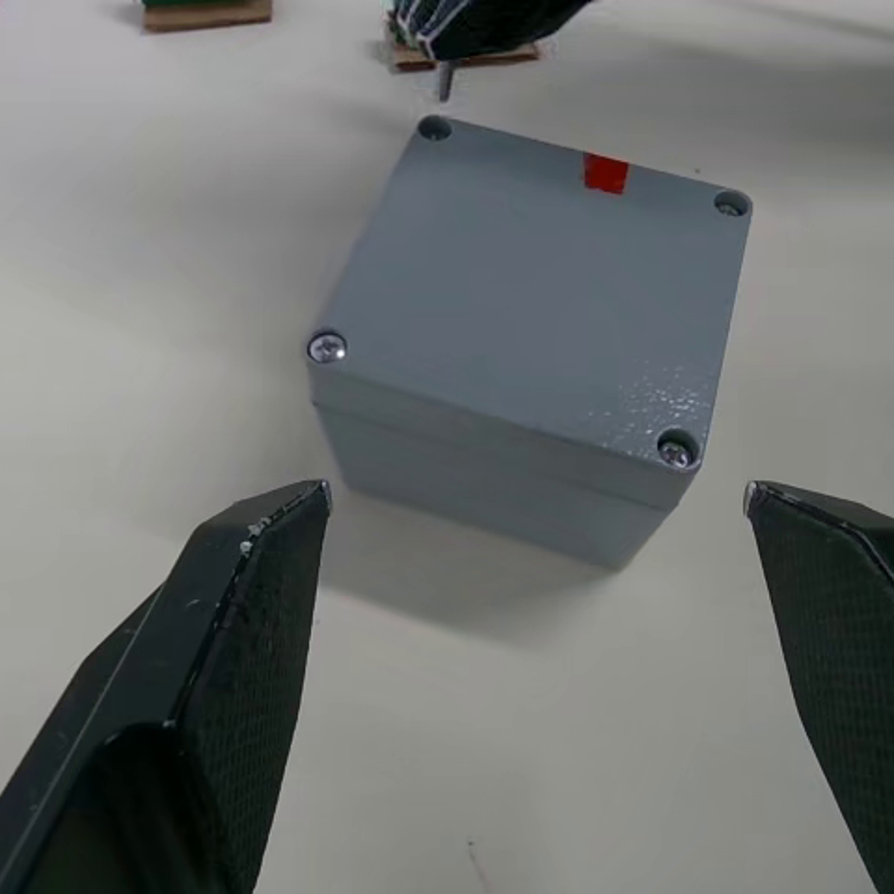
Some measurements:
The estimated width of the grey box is 76 mm.
